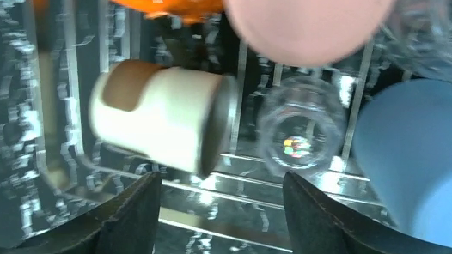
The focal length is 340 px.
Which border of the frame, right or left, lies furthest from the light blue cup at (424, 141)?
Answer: left
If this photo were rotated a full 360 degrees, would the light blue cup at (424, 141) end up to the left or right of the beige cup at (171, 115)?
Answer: right
